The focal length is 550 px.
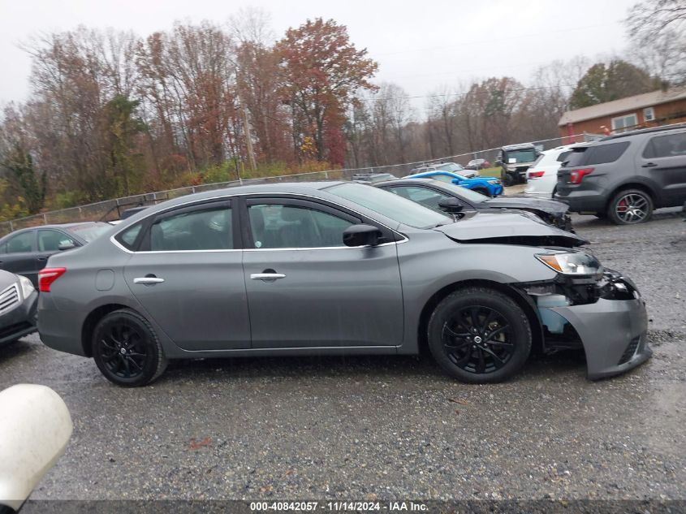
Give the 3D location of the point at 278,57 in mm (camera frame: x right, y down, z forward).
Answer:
(-4998, -15565, 43156)

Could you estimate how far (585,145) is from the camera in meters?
11.1

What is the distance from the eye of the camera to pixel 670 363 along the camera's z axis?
406 cm

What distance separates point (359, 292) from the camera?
13.5ft

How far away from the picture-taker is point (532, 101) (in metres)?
68.1

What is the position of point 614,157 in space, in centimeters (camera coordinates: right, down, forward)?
(522, -190, 1063)

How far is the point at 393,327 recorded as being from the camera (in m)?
4.08

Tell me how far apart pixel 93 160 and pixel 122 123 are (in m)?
2.90

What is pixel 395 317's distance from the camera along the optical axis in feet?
13.3

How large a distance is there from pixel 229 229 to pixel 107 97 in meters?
34.4

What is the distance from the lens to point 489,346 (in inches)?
156

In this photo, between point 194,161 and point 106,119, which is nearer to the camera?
point 106,119

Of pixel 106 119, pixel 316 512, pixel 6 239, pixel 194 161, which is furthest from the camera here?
pixel 194 161

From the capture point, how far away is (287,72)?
145ft

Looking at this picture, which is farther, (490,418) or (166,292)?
(166,292)

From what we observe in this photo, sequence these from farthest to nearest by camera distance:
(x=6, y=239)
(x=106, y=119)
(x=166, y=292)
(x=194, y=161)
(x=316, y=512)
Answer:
(x=194, y=161) → (x=106, y=119) → (x=6, y=239) → (x=166, y=292) → (x=316, y=512)

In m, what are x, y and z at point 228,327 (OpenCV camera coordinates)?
(-0.91, 0.56, 4.42)

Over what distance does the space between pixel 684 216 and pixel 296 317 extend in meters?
7.30

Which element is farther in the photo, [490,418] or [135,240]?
[135,240]

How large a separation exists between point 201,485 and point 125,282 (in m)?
2.09

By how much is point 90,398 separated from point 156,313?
998 millimetres

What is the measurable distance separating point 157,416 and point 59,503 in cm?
109

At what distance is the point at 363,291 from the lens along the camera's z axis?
410cm
